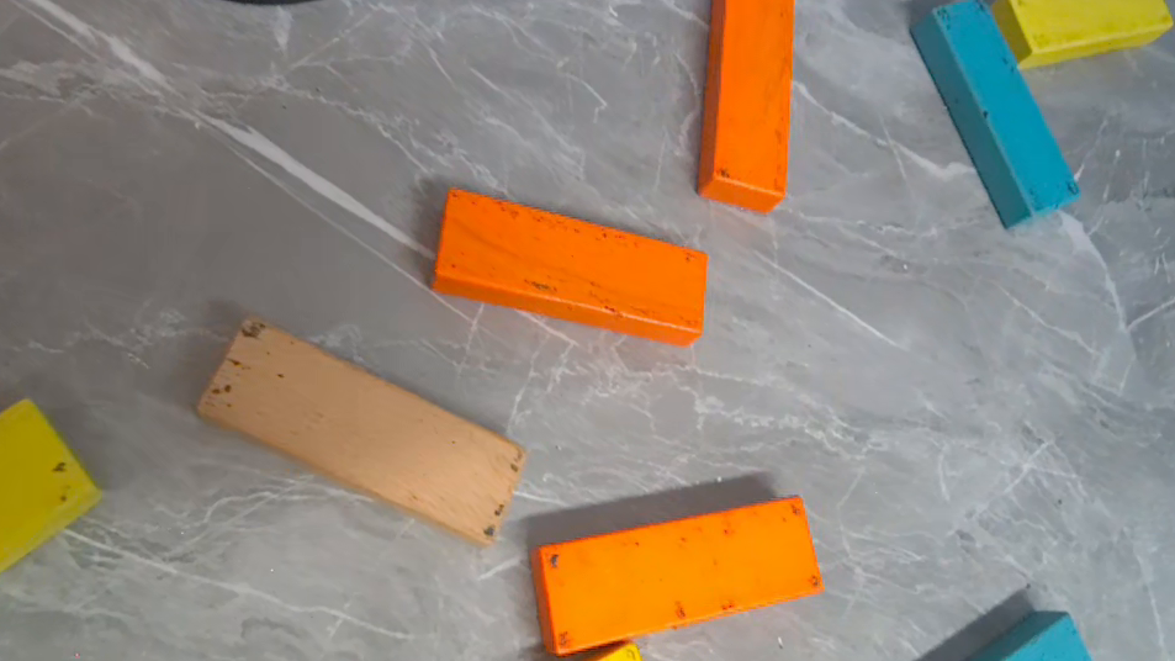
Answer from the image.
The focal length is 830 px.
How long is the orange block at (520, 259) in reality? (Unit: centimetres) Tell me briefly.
About 8.7 centimetres.
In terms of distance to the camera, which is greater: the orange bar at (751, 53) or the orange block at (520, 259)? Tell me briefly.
The orange bar sits farther back.
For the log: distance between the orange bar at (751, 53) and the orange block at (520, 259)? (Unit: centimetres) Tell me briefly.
Around 12.1 centimetres.
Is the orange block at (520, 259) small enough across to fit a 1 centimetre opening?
no
